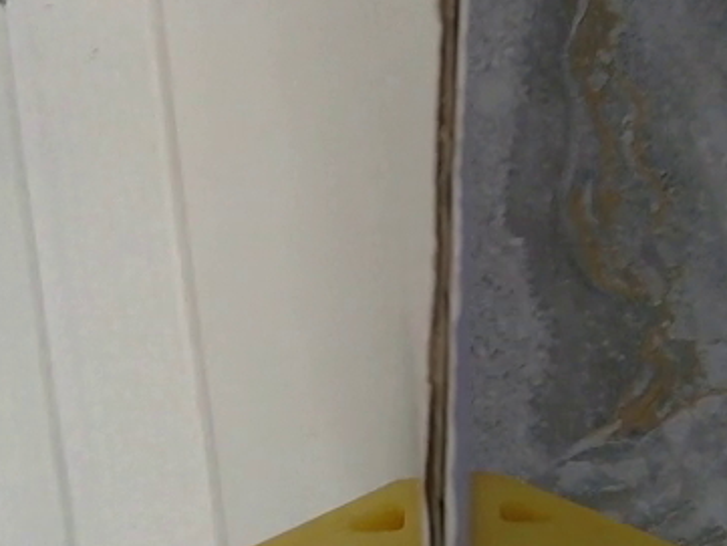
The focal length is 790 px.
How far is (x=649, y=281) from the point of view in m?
0.211

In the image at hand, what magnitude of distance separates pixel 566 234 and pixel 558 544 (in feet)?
0.477

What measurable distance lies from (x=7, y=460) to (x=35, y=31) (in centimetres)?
10.7

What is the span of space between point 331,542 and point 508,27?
16.0cm

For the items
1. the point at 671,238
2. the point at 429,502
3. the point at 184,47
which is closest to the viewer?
the point at 429,502

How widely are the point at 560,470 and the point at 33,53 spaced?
17.5cm

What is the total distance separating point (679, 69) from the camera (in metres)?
0.203

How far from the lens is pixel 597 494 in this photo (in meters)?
0.219

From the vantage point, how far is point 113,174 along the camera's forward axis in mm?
201

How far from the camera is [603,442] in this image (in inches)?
8.56

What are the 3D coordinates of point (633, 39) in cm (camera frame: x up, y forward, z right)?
(6.3, 20.2, 7.3)

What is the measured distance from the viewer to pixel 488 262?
211mm

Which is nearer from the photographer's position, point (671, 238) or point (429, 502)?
point (429, 502)

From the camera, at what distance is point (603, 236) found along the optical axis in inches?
8.25

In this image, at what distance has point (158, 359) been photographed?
0.209 m

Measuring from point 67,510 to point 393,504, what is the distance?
0.154 m

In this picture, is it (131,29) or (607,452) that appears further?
(607,452)

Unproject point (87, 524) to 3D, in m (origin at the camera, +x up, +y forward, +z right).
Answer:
(-0.064, 0.214, -0.070)

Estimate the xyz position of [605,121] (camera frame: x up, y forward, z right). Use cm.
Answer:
(4.1, 20.5, 6.5)

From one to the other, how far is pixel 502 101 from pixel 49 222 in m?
0.119

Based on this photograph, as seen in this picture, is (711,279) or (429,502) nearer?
(429,502)

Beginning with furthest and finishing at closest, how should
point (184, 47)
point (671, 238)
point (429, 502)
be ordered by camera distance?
point (671, 238)
point (184, 47)
point (429, 502)

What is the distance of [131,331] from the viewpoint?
0.680 feet
